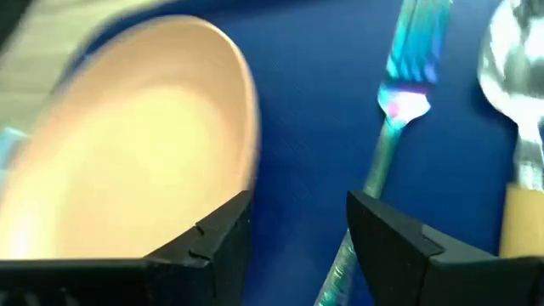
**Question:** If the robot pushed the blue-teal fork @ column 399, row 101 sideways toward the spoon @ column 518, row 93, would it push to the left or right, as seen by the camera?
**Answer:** Right.

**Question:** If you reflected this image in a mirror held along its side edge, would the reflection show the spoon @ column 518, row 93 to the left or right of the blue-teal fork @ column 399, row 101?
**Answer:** Left.

